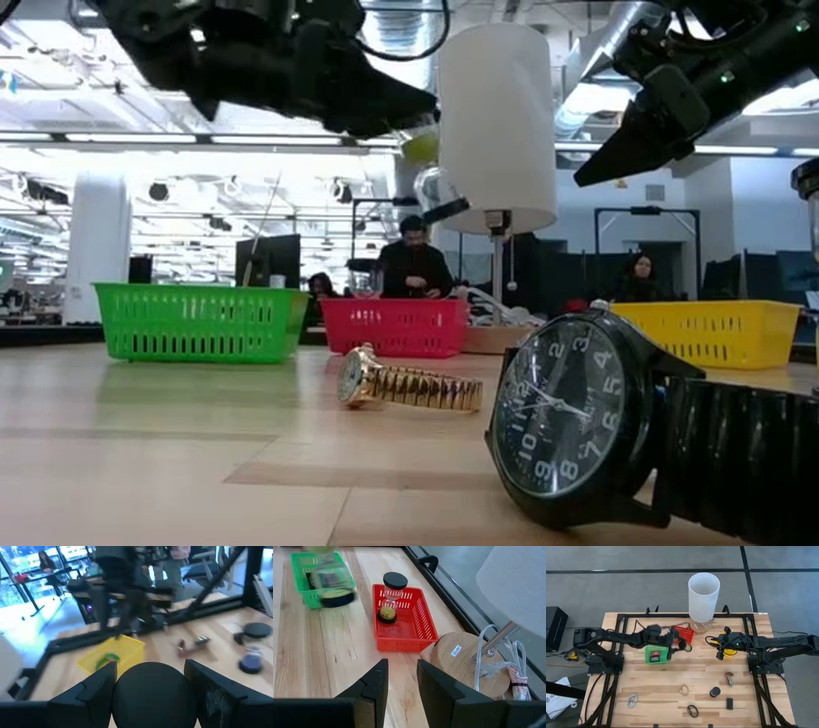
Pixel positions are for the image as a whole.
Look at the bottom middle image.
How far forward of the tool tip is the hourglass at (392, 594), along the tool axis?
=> Close to 23.4 centimeters.
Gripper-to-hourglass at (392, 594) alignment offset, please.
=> Approximately 0.1 centimeters to the left and 2.3 centimeters up.
